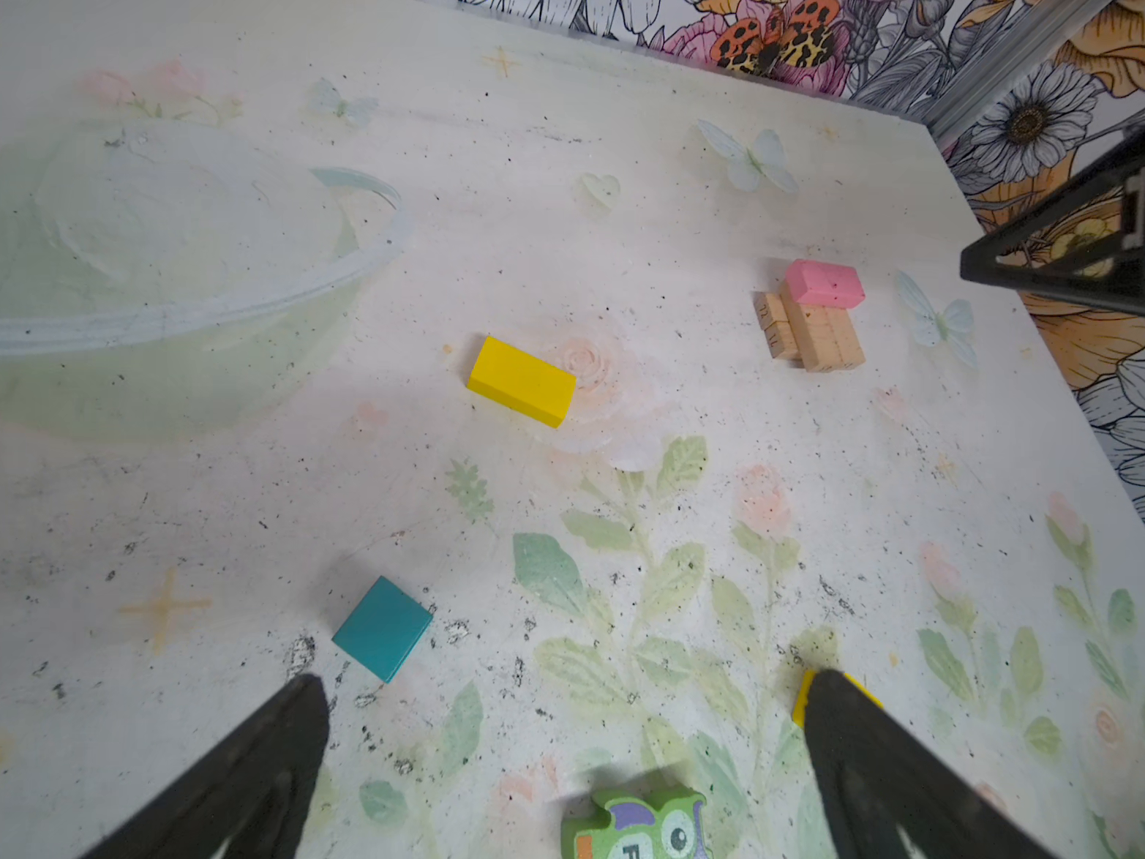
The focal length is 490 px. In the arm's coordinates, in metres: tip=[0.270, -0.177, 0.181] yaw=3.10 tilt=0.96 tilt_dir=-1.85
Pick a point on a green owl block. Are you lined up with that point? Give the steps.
Green owl block: at (643, 839)
Where the gripper would land if it went straight down: (452, 691)
Offset right in the picture: about 0.089 m
Offset up in the picture: about -0.057 m
Picture right, in the arm's axes = (cos(yaw), sin(yaw)) = (cos(3.10), sin(3.10)) = (-0.999, 0.042)
Picture up, in the arm's axes = (-sin(yaw), cos(yaw)) = (-0.042, -0.999)
Move = offset right * picture right + offset up * picture up = 0.089 * (-0.999, 0.042) + (-0.057) * (-0.042, -0.999) = (-0.087, 0.061) m
Goal = tip + move = (0.270, -0.177) + (-0.087, 0.061) = (0.183, -0.116) m
Length of the move = sqrt((-0.087)^2 + 0.061^2) = 0.106 m
Lined up (within 0.02 m)? 0.106 >= 0.02, so no
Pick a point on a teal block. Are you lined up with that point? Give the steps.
Teal block: at (380, 632)
Where the gripper would land if it went straight down: (452, 691)
Offset right in the picture: about -0.037 m
Offset up in the picture: about 0.022 m
Picture right, in the arm's axes = (cos(yaw), sin(yaw)) = (cos(3.10), sin(3.10)) = (-0.999, 0.042)
Picture up, in the arm's axes = (-sin(yaw), cos(yaw)) = (-0.042, -0.999)
Move = offset right * picture right + offset up * picture up = -0.037 * (-0.999, 0.042) + 0.022 * (-0.042, -0.999) = (0.036, -0.024) m
Goal = tip + move = (0.270, -0.177) + (0.036, -0.024) = (0.306, -0.201) m
Length of the move = sqrt(0.036^2 + (-0.024)^2) = 0.043 m
Lined up (within 0.02 m)? 0.043 >= 0.02, so no
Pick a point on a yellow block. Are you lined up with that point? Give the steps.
Yellow block: at (511, 376)
Where the gripper would land if it went straight down: (452, 691)
Offset right in the picture: about 0.016 m
Offset up in the picture: about 0.157 m
Picture right, in the arm's axes = (cos(yaw), sin(yaw)) = (cos(3.10), sin(3.10)) = (-0.999, 0.042)
Picture up, in the arm's axes = (-sin(yaw), cos(yaw)) = (-0.042, -0.999)
Move = offset right * picture right + offset up * picture up = 0.016 * (-0.999, 0.042) + 0.157 * (-0.042, -0.999) = (-0.023, -0.156) m
Goal = tip + move = (0.270, -0.177) + (-0.023, -0.156) = (0.247, -0.333) m
Length of the move = sqrt((-0.023)^2 + (-0.156)^2) = 0.158 m
Lined up (within 0.02 m)? 0.158 >= 0.02, so no
